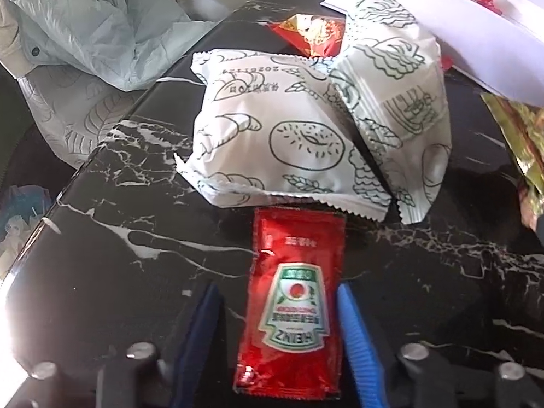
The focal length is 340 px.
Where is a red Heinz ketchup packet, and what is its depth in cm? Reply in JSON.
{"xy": [290, 344], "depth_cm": 10.6}
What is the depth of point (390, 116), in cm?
11.7
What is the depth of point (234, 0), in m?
0.755
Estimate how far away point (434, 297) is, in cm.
12.7
